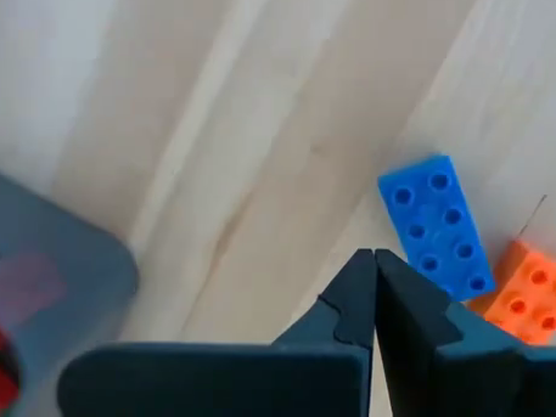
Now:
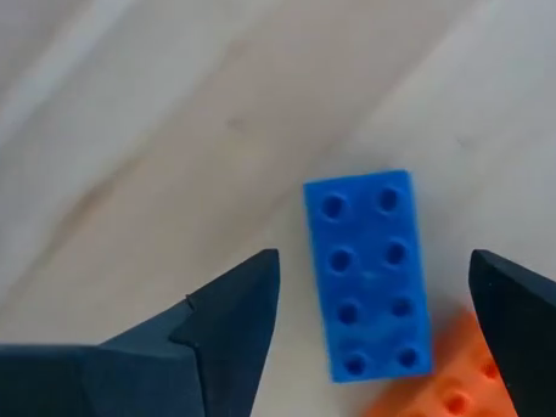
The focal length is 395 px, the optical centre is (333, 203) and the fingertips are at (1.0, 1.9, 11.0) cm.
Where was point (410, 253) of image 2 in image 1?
[463, 214]
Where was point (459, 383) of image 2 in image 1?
[517, 292]
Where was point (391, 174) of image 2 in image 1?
[437, 161]
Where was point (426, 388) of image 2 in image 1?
[495, 300]
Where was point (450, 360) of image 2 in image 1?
[508, 278]
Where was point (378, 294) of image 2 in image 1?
[447, 246]
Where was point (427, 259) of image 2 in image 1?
[475, 210]
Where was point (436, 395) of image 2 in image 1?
[503, 303]
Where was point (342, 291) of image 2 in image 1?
[422, 250]
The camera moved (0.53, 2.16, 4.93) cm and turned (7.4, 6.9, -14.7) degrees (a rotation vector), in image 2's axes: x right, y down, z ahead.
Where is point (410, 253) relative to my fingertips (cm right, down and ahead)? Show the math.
In image 1: (463, 214)
Lens distortion: small
With the camera's turn undone = (463, 214) rotated by (-7.4, -6.9, 14.7) degrees = (401, 290)
Disparity in y = 290 − 253 = 37 px
Pixels from centre = 290 − 203 = 87 px
Depth = (focal length × move down − pixels from centre × move ahead) / disparity = (395 × 2.16 − 87 × 4.93) / 37 = (853.2 − 428.91) / 37 = 424.29 / 37 = 11.5 cm
Right of the camera = (x − centre x) × depth / focal length = (410 − 333) × 11.5 / 395 = 2.2 cm
Down from the camera = (y − centre y) × depth / focal length = (253 − 203) × 11.5 / 395 = 1.5 cm
From the fingertips = (right, down, depth) − fingertips = (2.2, 1.5, 11.5) − (1.0, 1.9, 11.0) = (1.2, -0.4, 0.5) cm
Between the fingers? maybe
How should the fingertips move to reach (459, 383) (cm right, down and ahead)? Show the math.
In image 1: (517, 292)
Lens distortion: small
With the camera's turn undone = (517, 292) rotated by (-7.4, -6.9, 14.7) degrees = (435, 380)
Disparity in x = 435 − 459 = -24 px
Pixels from centre = 435 − 333 = 102 px
Depth = (focal length × move right − pixels from centre × move ahead) / disparity = (395 × 0.53 − 102 × 4.93) / (-24) = (209.35 − 502.86) / (-24) = -293.51 / (-24) = 12.2 cm
Right of the camera = (x − centre x) × depth / focal length = (459 − 333) × 12.2 / 395 = 3.9 cm
Down from the camera = (y − centre y) × depth / focal length = (383 − 203) × 12.2 / 395 = 5.6 cm
From the fingertips = (right, down, depth) − fingertips = (3.9, 5.6, 12.2) − (1.0, 1.9, 11.0) = (2.9, 3.7, 1.2) cm
Between the fingers? no
